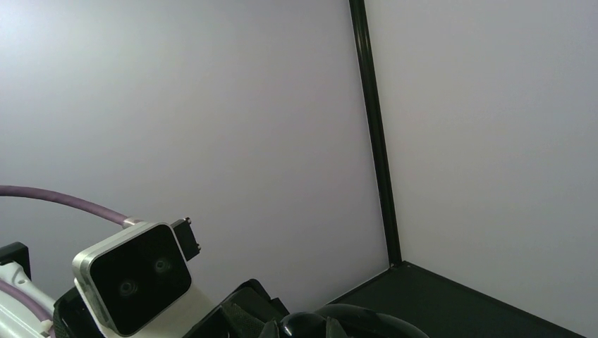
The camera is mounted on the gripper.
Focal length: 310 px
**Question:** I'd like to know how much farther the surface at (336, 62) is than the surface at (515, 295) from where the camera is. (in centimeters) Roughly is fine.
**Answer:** 16

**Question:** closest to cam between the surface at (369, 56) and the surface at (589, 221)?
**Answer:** surface at (589, 221)

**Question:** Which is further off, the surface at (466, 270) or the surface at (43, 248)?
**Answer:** surface at (466, 270)

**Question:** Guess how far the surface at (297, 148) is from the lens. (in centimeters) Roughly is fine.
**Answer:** 79

